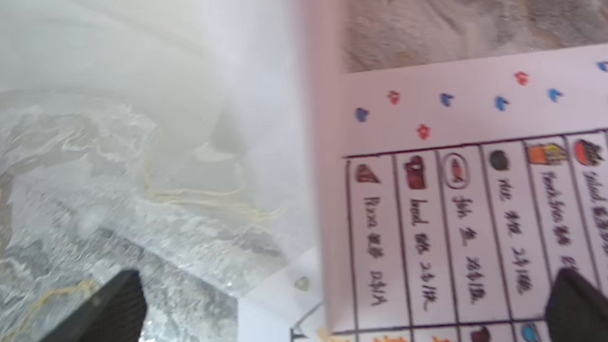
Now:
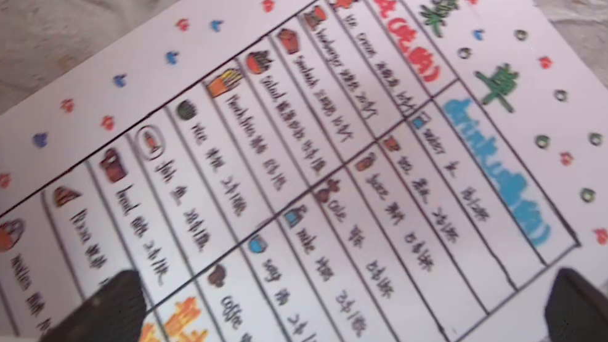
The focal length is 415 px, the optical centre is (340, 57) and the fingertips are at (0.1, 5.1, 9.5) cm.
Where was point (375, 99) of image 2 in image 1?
out of view
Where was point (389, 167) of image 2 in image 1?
out of view
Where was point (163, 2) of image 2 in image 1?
[507, 47]
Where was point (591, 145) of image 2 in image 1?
out of view
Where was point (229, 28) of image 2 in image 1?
[567, 104]
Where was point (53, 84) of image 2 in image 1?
[387, 71]
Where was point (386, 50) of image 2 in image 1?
out of view
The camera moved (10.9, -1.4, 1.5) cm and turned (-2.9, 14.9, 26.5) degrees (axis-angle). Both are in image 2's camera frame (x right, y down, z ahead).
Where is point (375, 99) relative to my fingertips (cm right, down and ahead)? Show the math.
Match in image 1: out of view, so can't triangulate
Depth by eye ≈ 20.0 cm
Right of the camera = (x - centre x) × depth / focal length = (375 - 340) × 20.0 / 415 = 1.7 cm
Down from the camera = (y - centre y) × depth / focal length = (99 - 57) × 20.0 / 415 = 2.0 cm
From the fingertips = (right, down, depth) - fingertips = (1.7, 2.0, 20.0) - (0.1, 5.1, 9.5) = (1.6, -3.1, 10.5) cm
Between the fingers? no
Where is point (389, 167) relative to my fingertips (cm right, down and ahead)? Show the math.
Match in image 1: out of view, so can't triangulate
Depth by eye ≈ 19.2 cm
Right of the camera ≈ 2.3 cm
Down from the camera ≈ 4.7 cm
From the fingertips = (right, down, depth) - fingertips = (2.3, 4.7, 19.2) - (0.1, 5.1, 9.5) = (2.2, -0.4, 9.7) cm
Between the fingers? no
